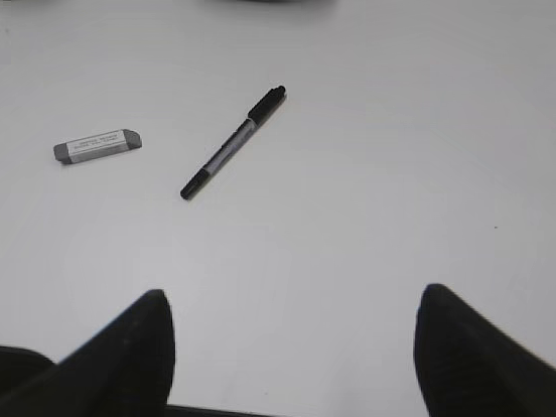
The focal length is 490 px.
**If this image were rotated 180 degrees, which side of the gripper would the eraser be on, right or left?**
right

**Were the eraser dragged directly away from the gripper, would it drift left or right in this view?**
left

